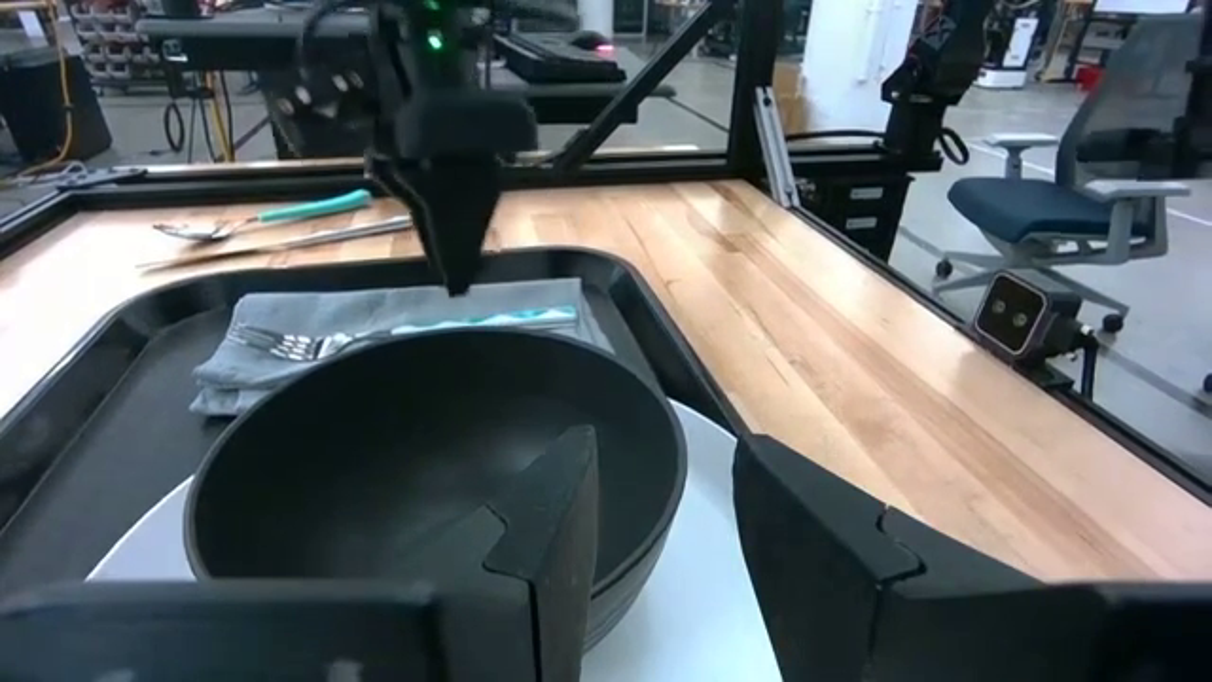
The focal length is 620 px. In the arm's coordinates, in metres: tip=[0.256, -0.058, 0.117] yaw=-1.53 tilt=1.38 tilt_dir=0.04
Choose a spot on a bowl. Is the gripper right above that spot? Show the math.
Bowl: pixel (417, 476)
Going straight down, the gripper lands: below the picture
Offset right in the picture ~ -0.092 m
Offset up in the picture ~ 0.114 m
Picture right, in the arm's axes = (cos(yaw), sin(yaw)) = (cos(-1.53), sin(-1.53)) = (0.041, -0.999)
Picture up, in the arm's axes = (-sin(yaw), cos(yaw)) = (0.999, 0.041)
Move = offset right * picture right + offset up * picture up = -0.092 * (0.041, -0.999) + 0.114 * (0.999, 0.041) = (0.110, 0.097) m
Target = tip + move = (0.256, -0.058) + (0.110, 0.097) = (0.366, 0.039) m
Distance to move = sqrt(0.110**2 + 0.097**2) = 0.147 m
Lined up (within 0.02 m)? 0.147 >= 0.02, so no
